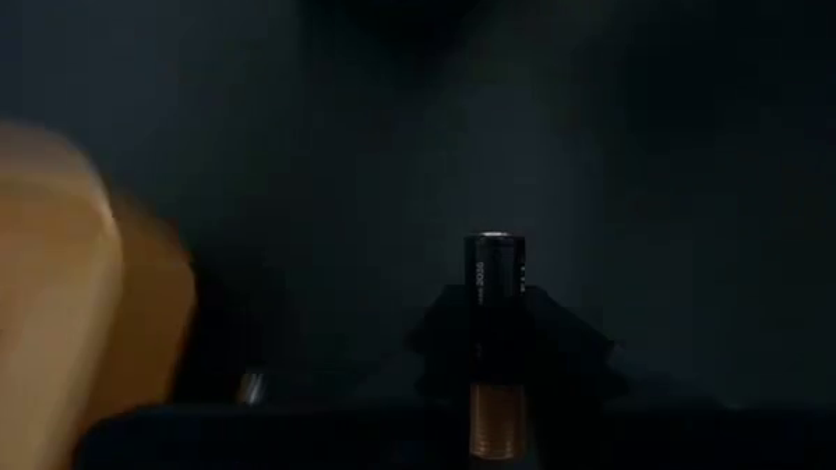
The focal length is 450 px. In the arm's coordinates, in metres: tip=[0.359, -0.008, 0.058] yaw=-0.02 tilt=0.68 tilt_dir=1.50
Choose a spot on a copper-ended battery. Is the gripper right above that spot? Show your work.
Copper-ended battery: pixel (491, 271)
Going straight down, the gripper lands at: (491, 306)
Gap right in the picture ≈ -0.001 m
Gap up in the picture ≈ 0.006 m
Picture right, in the arm's axes = (cos(yaw), sin(yaw)) = (cos(-0.02), sin(-0.02)) = (1.000, -0.020)
Picture up, in the arm's axes = (-sin(yaw), cos(yaw)) = (0.020, 1.000)
Move = gap right × picture right + gap up × picture up = -0.001 × (1.000, -0.020) + 0.006 × (0.020, 1.000) = (-0.001, 0.006) m
Goal = tip + move = (0.359, -0.008) + (-0.001, 0.006) = (0.358, -0.002) m
Distance to move = √((-0.001)² + 0.006²) = 0.006 m
Lined up (within 0.02 m)? 0.006 < 0.02, so yes
